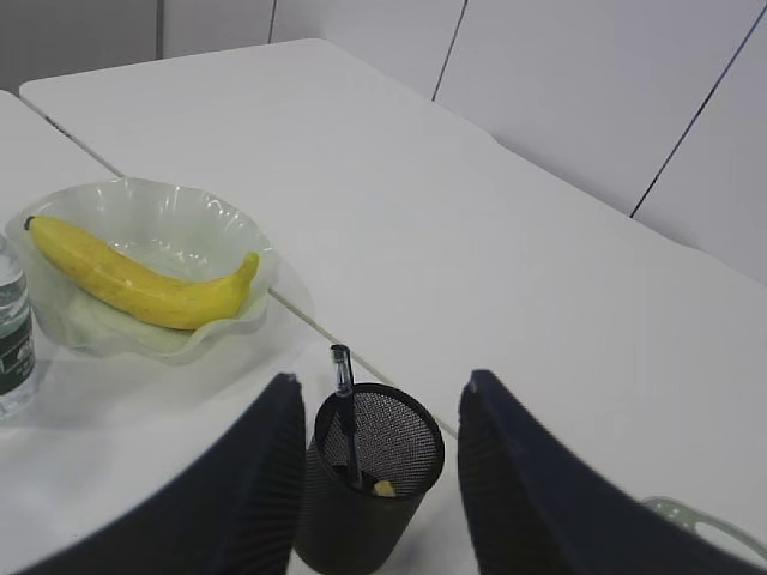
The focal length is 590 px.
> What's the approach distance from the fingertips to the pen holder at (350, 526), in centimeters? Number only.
15.7
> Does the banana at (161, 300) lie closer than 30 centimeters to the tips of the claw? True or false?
False
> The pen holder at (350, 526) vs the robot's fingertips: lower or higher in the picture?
Lower
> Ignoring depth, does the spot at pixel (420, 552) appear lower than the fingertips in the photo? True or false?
True
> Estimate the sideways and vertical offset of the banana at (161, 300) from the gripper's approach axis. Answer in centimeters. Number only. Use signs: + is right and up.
[-17.7, -15.7]
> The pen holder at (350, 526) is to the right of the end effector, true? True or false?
False
